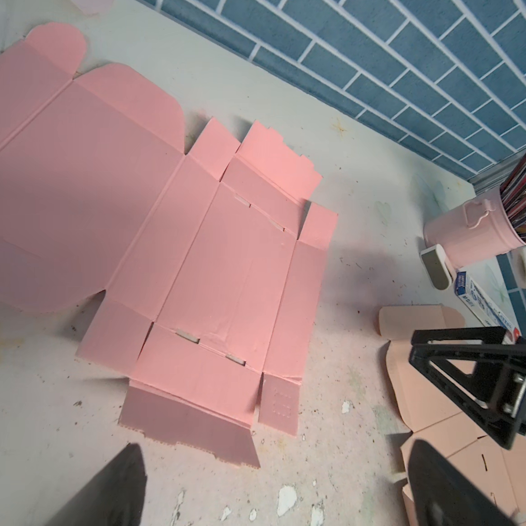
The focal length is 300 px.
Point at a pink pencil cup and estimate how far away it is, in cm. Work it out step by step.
Pixel: (474, 232)
Endpoints: (457, 207), (484, 259)
Size in the image = sqrt((484 - 457)^2 + (259 - 207)^2) = 59 px
Actual size: about 8.6 cm
Depth = focal length * actual size / size in the image = 300 * 8.6 / 59 = 43.7 cm
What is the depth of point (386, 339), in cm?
38.5
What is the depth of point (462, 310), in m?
0.518
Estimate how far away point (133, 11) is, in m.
0.316
